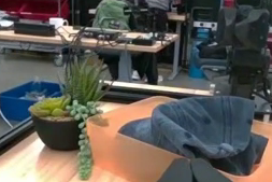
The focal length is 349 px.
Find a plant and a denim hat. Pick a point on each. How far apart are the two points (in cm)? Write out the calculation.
Plant: at (73, 110), depth ≈ 51.8 cm
Denim hat: at (204, 129), depth ≈ 47.3 cm
Difference in the image plane ≈ 19.1 cm
Depth difference = 51.8 − 47.3 = 4.5 cm
Straight-line distance = √(difference in the image plane² + depth difference²) = √(19.1² + 4.5²) = 19.6 cm
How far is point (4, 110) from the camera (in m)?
2.917
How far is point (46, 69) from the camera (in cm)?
406.8
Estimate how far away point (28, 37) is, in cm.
219.1
